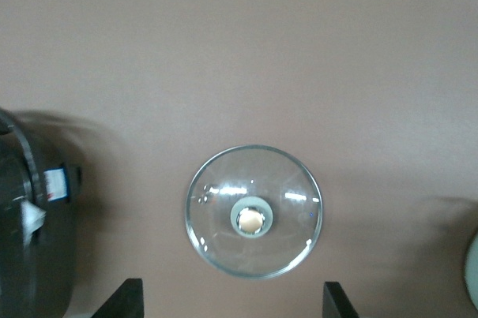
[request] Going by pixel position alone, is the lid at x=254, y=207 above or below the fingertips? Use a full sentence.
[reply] The lid at x=254, y=207 appears above the fingertips in the frame.
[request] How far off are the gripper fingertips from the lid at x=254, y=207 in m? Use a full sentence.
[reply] The lid at x=254, y=207 is located 0.339 m from the end effector's fingertips.
